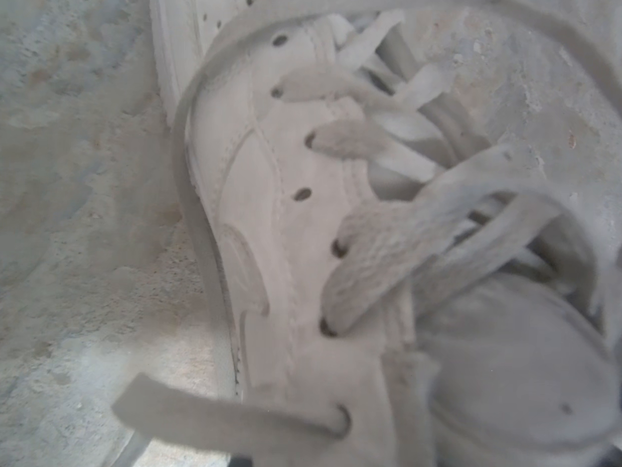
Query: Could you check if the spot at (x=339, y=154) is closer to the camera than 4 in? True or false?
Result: True
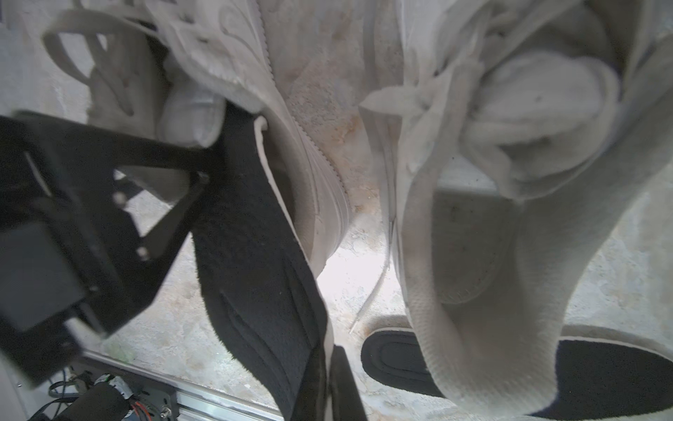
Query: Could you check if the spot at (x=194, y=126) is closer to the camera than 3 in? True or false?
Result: False
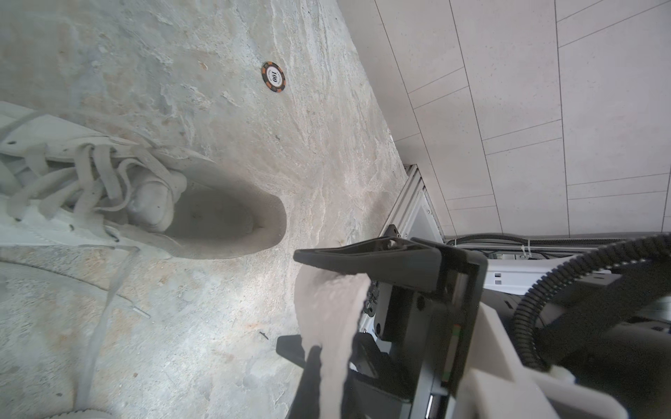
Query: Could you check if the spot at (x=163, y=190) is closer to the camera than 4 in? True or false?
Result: False
